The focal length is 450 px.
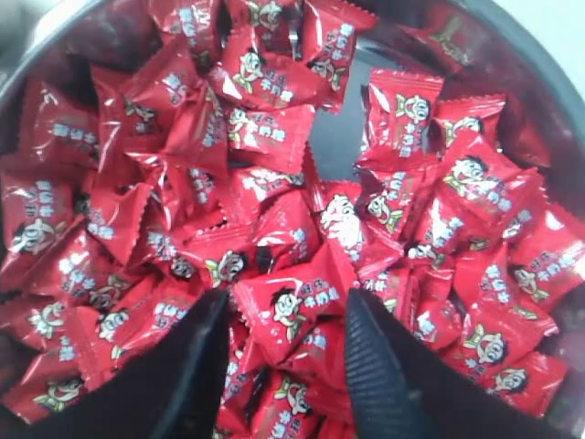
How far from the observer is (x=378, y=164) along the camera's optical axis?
17.3cm

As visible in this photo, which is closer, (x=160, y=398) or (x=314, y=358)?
(x=160, y=398)

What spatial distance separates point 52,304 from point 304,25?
5.25 inches

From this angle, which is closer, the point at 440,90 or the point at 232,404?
the point at 232,404

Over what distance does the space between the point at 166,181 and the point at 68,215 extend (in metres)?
0.036

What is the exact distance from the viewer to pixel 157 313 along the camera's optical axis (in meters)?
0.152

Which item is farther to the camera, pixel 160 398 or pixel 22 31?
pixel 22 31

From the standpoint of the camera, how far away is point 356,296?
0.360 feet

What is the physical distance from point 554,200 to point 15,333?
0.195m

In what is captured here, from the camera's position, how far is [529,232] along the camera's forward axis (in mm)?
167

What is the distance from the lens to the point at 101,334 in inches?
5.95

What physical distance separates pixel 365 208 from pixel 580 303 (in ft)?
0.266

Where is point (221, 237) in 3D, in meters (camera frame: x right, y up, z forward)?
(-0.024, -0.013, 0.157)

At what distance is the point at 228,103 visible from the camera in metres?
0.173

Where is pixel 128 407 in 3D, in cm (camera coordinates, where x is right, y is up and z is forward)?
(-2.3, -3.0, 6.5)

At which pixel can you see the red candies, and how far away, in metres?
(416,110), 0.174 metres

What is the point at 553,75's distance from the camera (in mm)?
159

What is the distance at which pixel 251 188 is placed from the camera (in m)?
0.162
